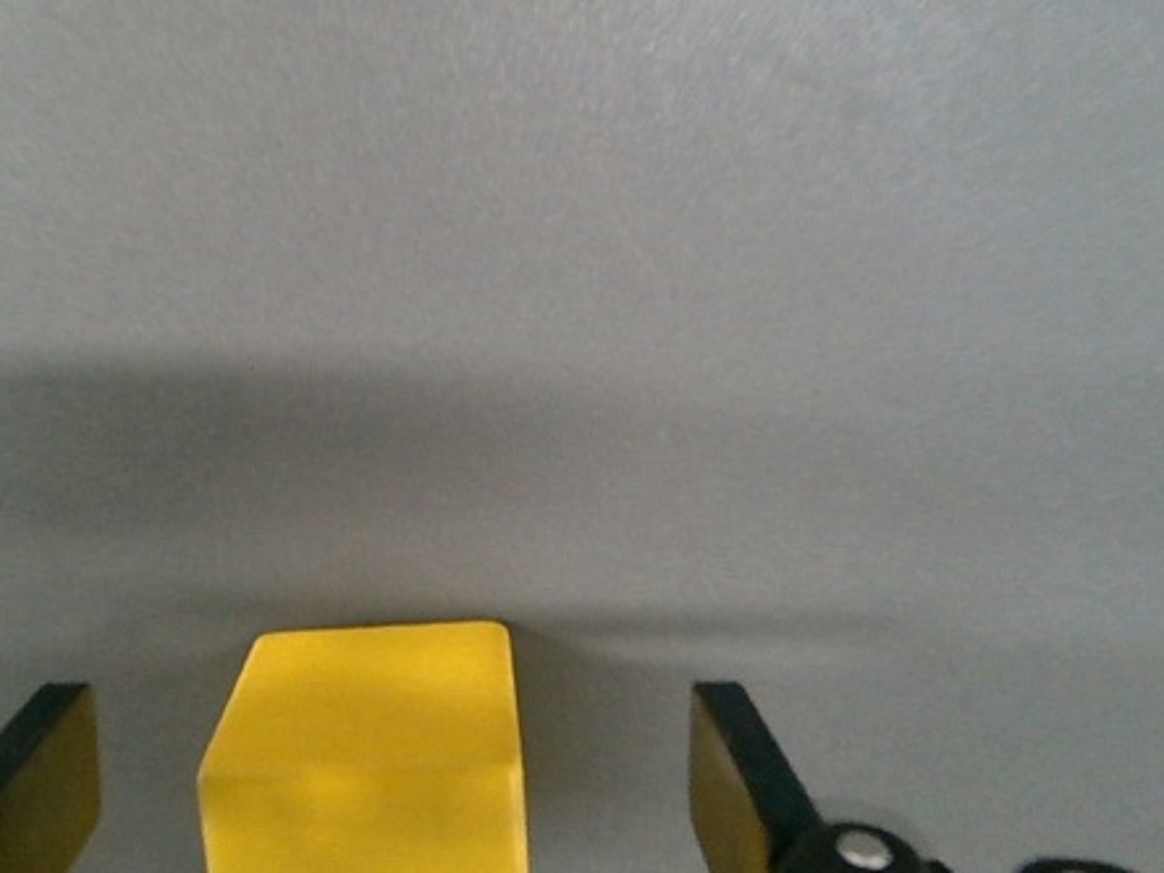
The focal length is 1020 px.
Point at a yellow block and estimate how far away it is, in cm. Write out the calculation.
Position in the image: (368, 808)
Opposite edges: (201, 816), (526, 801)
Size in pixels = √((526 − 201)² + (816 − 801)²) = 325 px
Actual size ≈ 4.8 cm
Depth = focal length × actual size ÷ size in pixels = 1020 × 4.8 ÷ 325 = 15.1 cm
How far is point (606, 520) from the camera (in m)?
0.196
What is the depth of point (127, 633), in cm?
19.9
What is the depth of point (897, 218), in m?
0.187
